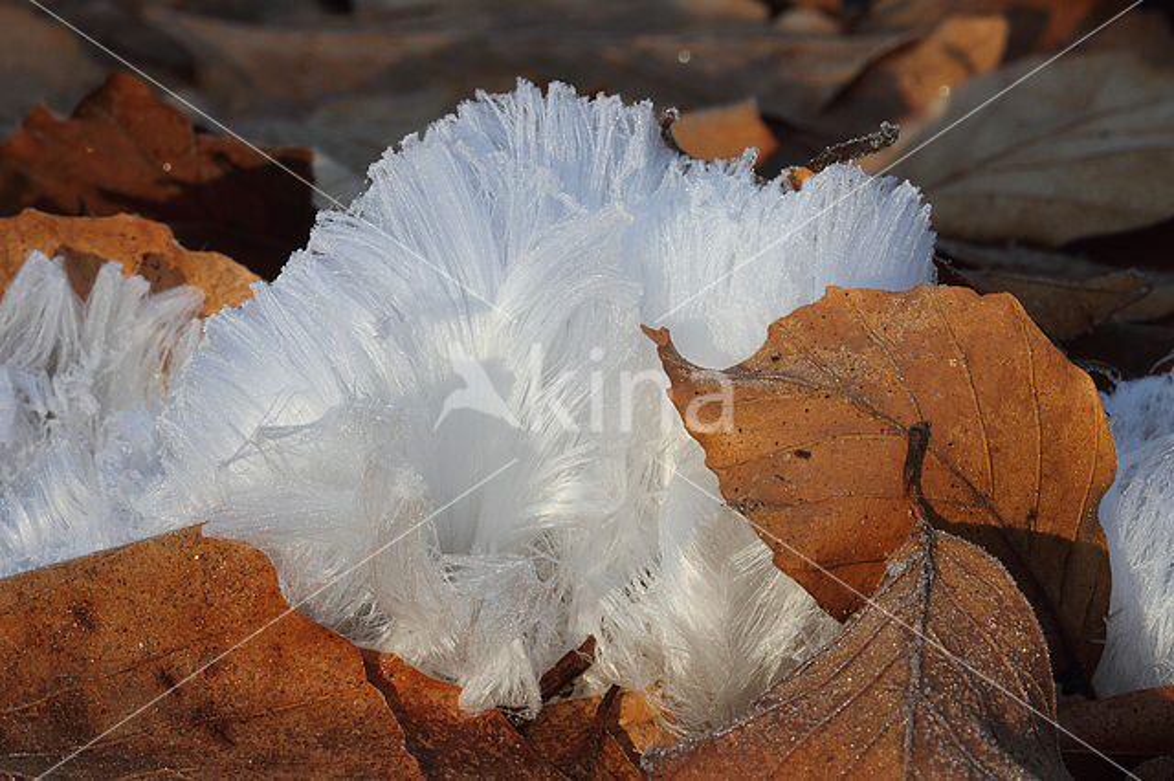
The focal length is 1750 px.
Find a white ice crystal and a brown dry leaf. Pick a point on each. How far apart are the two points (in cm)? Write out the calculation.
White ice crystal: pixel (521, 402), depth ≈ 22.1 cm
Brown dry leaf: pixel (866, 418), depth ≈ 21.5 cm
Offset in the image plane ≈ 4.3 cm
Depth offset = 22.1 − 21.5 = 0.6 cm
Total distance = √(offset in the image plane² + depth offset²) = √(4.3² + 0.6²) = 4.3 cm
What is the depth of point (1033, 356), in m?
0.218
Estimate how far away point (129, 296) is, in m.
0.268
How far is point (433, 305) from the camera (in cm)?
22.3
